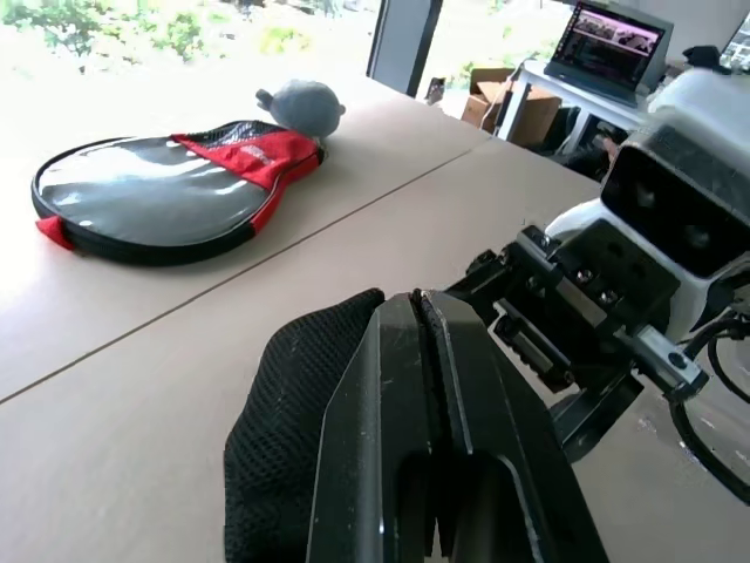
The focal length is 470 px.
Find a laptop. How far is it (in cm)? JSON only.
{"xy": [605, 49], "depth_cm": 129.4}
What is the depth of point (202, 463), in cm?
22.9
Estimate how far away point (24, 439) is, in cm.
21.7
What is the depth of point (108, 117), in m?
0.466
